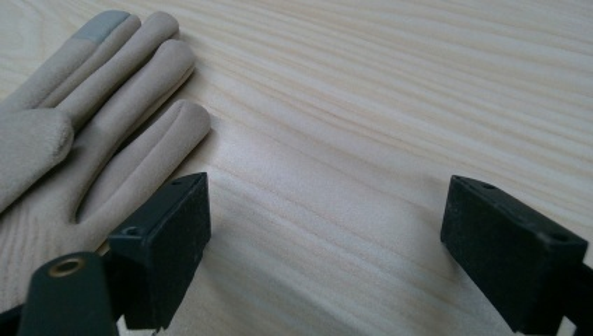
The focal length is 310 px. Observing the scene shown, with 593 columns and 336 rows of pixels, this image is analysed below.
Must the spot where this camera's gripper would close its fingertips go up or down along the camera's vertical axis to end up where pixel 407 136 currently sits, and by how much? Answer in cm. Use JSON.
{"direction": "up", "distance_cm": 1.9}

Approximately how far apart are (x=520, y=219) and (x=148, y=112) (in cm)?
12.7

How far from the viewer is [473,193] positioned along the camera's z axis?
0.08 m

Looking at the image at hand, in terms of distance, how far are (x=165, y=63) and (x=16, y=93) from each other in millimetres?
54

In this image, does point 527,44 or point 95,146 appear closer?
point 95,146

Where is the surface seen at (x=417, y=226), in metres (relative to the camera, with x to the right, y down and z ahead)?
(0.043, 0.021, 0.107)

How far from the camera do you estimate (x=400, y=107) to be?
0.13 meters

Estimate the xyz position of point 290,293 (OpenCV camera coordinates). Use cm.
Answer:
(-0.2, 4.0, 9.7)

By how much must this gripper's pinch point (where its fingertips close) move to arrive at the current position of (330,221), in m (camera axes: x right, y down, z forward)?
(0.004, 0.013, -0.004)

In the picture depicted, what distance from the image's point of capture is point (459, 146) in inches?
4.79

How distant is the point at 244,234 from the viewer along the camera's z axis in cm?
10.6

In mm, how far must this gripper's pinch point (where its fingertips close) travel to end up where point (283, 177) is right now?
15

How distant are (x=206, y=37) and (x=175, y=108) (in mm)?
55

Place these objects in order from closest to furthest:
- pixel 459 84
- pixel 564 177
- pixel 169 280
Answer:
pixel 169 280
pixel 564 177
pixel 459 84

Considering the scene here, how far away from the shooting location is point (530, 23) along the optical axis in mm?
154

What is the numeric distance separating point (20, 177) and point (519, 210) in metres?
0.14

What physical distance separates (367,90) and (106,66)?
109mm

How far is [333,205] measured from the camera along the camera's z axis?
0.11m

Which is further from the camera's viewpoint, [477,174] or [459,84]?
[459,84]

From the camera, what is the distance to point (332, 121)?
128 millimetres

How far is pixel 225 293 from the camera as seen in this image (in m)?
0.10

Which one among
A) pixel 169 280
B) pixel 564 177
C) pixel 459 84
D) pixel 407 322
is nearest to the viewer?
pixel 169 280

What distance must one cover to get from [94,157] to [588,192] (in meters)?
0.18

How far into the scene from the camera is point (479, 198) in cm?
7.5

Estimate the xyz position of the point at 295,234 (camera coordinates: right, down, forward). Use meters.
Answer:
(0.000, 0.023, 0.106)

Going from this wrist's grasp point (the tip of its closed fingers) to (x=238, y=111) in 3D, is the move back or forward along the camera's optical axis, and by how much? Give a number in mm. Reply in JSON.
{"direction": "forward", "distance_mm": 19}

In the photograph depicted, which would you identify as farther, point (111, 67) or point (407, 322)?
point (111, 67)
